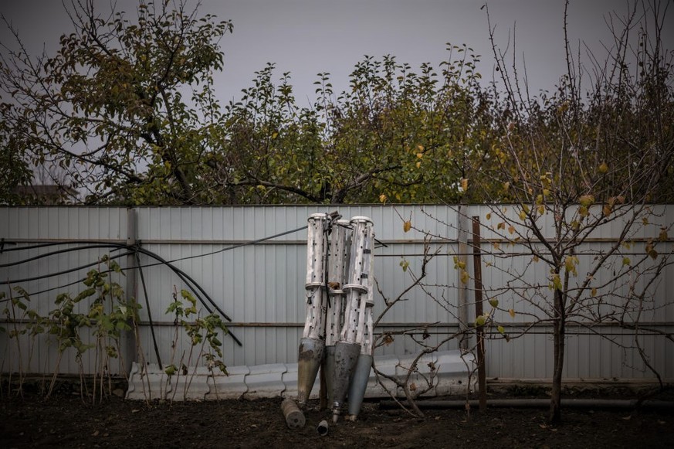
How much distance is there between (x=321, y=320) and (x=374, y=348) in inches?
23.3

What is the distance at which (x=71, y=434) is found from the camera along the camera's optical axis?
5238 mm

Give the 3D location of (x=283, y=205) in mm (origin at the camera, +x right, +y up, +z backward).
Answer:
(-606, 219, -6746)

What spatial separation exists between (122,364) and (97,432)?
1.18m

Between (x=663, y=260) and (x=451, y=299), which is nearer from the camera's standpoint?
(x=663, y=260)

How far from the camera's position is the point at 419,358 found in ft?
20.3

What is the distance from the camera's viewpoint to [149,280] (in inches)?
269

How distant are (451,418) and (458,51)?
6.50 meters

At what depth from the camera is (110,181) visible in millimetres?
9312

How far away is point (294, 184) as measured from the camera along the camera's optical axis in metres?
9.52

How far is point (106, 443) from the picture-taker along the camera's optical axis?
16.5 feet

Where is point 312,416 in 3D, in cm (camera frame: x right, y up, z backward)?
(-23, -181, -560)

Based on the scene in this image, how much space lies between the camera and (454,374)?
245 inches

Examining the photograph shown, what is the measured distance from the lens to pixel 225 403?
246 inches

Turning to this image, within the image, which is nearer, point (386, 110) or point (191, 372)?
point (191, 372)

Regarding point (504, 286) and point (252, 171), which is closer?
point (504, 286)

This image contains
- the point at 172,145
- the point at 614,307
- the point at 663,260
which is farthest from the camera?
the point at 172,145

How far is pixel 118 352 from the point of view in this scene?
6.38 meters

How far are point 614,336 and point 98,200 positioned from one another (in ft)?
24.8

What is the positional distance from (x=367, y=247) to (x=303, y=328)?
1662 millimetres

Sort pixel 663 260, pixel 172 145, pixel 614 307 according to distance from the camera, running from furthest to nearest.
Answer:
pixel 172 145, pixel 614 307, pixel 663 260

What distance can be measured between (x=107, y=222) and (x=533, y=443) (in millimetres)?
5036

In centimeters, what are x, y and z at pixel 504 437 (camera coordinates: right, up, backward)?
(141, -179, -500)
